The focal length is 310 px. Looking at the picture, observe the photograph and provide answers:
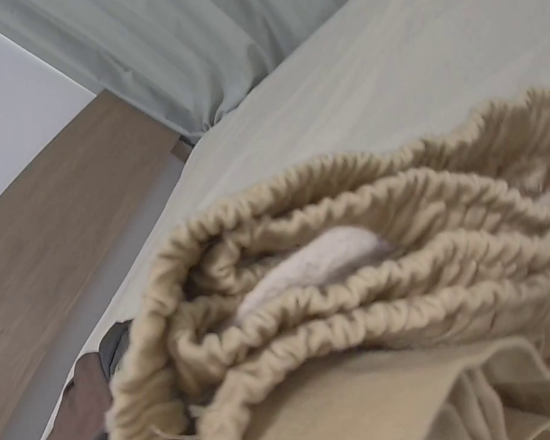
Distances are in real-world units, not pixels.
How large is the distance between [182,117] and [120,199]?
1.472 feet

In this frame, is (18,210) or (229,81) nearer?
(18,210)

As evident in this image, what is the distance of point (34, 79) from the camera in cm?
94.6

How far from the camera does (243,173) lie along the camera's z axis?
58.0cm

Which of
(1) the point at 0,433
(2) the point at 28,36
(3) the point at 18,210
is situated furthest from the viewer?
(2) the point at 28,36

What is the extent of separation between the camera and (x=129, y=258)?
945 millimetres

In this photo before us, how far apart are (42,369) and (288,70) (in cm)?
109.2

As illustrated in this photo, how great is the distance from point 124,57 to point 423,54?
109.1 cm

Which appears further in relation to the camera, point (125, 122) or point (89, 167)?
point (125, 122)

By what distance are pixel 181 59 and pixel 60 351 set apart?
3.441 feet

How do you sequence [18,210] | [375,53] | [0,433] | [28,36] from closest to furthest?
[375,53], [0,433], [18,210], [28,36]

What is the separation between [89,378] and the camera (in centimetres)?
39.0

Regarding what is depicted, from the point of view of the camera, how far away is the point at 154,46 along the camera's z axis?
965mm

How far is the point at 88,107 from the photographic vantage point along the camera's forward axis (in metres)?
1.018

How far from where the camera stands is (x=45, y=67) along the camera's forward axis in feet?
3.261

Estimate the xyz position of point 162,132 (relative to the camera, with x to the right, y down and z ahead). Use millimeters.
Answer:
(-458, -368, 1197)

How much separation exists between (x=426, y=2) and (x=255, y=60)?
0.671m

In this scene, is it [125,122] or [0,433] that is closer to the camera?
[0,433]

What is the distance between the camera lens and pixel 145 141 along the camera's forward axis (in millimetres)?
1128

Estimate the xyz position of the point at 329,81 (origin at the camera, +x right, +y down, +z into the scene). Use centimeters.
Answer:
(10.2, -23.4, 51.3)

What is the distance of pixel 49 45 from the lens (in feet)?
2.983

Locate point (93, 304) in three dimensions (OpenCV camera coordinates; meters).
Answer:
(-0.537, 0.269, 0.815)

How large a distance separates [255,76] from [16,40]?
1.067 m
